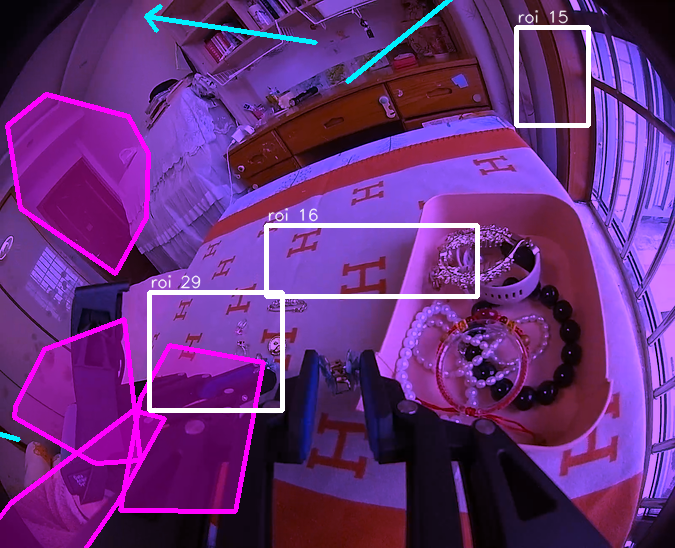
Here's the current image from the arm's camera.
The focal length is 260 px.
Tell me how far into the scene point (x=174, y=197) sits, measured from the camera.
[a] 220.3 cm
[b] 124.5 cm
b
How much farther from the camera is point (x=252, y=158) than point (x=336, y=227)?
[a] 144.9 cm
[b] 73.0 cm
b
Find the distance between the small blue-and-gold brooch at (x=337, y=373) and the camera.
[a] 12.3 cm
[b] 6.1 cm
a
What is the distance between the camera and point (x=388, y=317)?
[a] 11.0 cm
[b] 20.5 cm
b
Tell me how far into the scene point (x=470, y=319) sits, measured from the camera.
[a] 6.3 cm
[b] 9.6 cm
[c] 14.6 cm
c
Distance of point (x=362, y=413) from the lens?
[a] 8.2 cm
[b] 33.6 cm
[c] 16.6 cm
c
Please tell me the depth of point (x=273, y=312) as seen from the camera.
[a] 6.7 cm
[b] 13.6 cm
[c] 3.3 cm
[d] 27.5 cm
d
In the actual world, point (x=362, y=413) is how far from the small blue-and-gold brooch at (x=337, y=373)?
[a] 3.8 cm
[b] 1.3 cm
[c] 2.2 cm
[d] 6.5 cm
d
